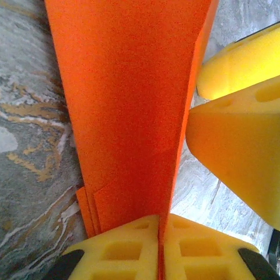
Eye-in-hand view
jaw tip to the orange paper at (124,87) distance (meters) ... 0.057
